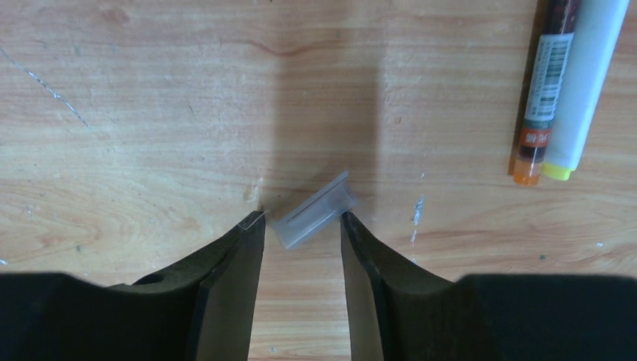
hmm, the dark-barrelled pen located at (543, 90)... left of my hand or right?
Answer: From what I can see, right.
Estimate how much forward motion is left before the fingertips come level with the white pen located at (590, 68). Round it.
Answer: Roughly 2 cm ahead of the tips.
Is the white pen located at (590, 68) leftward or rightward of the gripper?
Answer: Right, I think.
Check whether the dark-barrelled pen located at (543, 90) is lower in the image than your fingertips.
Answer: No.
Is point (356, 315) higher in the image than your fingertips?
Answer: No.
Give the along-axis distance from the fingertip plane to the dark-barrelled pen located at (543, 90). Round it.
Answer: 2 cm from the fingertips.
